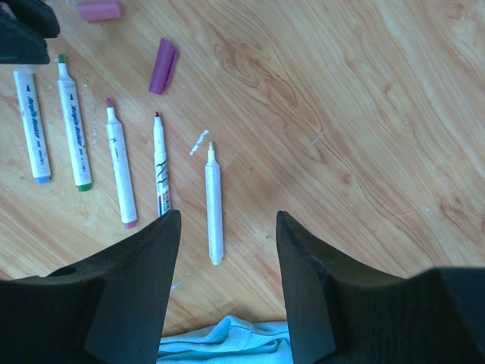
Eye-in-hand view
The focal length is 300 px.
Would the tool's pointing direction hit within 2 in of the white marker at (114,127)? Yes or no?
No.
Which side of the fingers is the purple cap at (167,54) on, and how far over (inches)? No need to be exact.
2 in left.
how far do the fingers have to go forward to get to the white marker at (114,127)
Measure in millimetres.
108 mm.
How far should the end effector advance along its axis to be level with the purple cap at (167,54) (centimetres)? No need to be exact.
14 cm.
